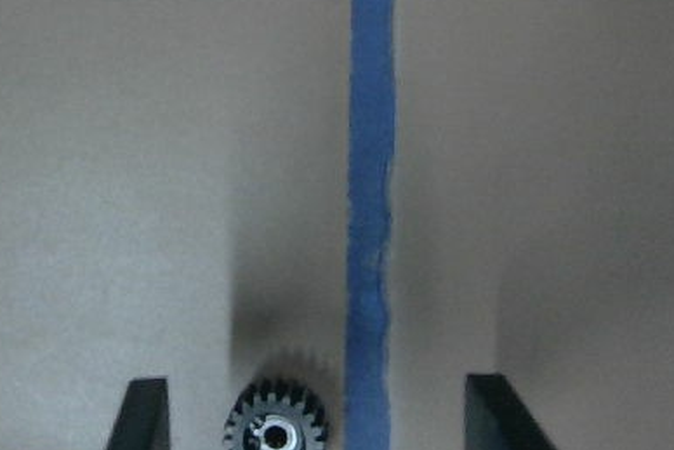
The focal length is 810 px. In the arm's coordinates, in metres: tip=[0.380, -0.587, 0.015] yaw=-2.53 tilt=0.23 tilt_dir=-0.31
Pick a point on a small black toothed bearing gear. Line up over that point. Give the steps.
Small black toothed bearing gear: at (277, 431)
Spot straight below the gripper: (319, 399)
Gap right in the picture ≈ -0.010 m
Gap up in the picture ≈ -0.007 m
Picture right, in the arm's axes = (cos(yaw), sin(yaw)) = (cos(-2.53), sin(-2.53)) = (-0.819, -0.574)
Picture up, in the arm's axes = (-sin(yaw), cos(yaw)) = (0.574, -0.819)
Move = gap right × picture right + gap up × picture up = -0.010 × (-0.819, -0.574) + (-0.007) × (0.574, -0.819) = (0.004, 0.011) m
New position = tip + move = (0.380, -0.587) + (0.004, 0.011) = (0.384, -0.576) m
Length of the move = √(0.004² + 0.011²) = 0.012 m
Already lined up (within 0.02 m)? 0.012 < 0.02, so yes
